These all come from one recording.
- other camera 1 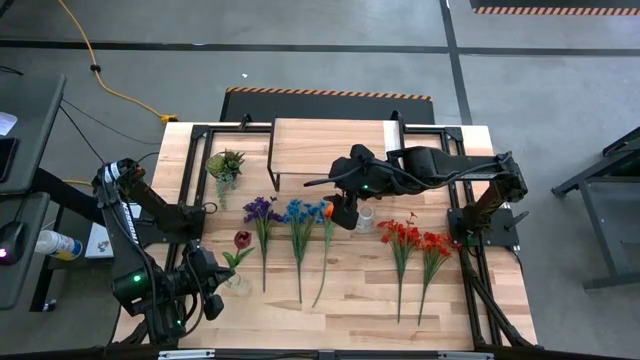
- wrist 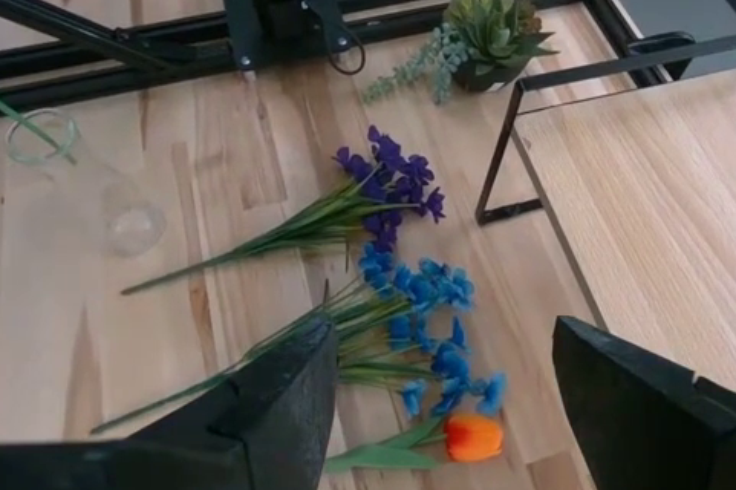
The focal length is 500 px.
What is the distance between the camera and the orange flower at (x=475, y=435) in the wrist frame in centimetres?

36.9 centimeters

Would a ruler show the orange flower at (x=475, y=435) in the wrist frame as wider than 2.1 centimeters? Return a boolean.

true

